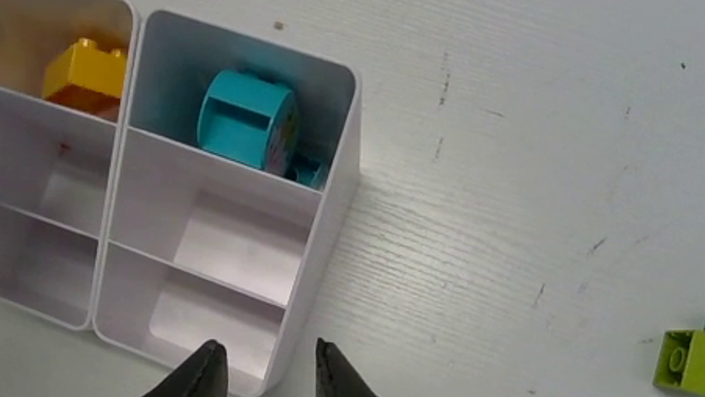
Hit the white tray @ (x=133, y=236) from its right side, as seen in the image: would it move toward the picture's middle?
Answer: no
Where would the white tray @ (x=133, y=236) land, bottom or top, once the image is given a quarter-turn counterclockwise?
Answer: bottom
